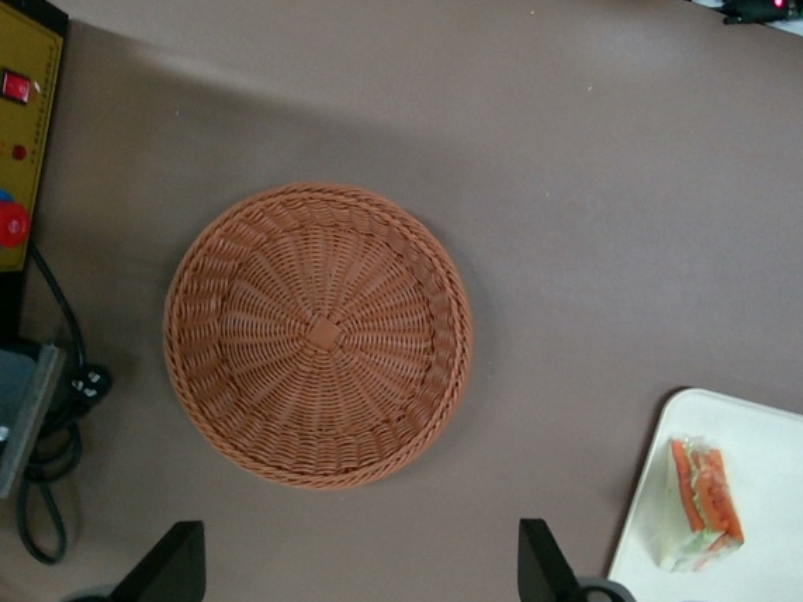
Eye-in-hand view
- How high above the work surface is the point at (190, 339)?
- 1.4 in
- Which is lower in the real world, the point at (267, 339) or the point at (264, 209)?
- the point at (267, 339)
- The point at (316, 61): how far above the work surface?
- 0.0 in
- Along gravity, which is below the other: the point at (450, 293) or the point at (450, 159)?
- the point at (450, 159)
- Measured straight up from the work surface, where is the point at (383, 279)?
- 0.8 in
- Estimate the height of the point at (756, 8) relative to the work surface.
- 0.6 in
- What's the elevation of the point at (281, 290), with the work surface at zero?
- 0.6 in
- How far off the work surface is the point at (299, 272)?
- 0.7 in
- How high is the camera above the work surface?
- 22.1 in
